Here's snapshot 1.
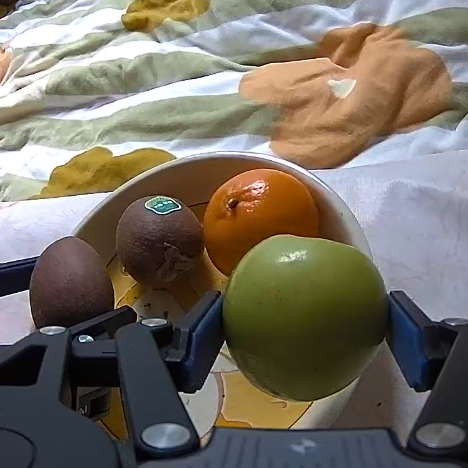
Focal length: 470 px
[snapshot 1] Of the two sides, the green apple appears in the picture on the right.
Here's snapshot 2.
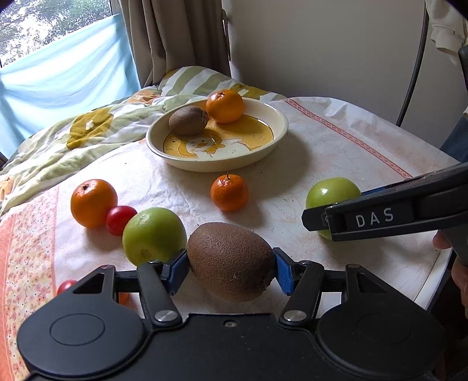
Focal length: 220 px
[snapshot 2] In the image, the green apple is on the right.
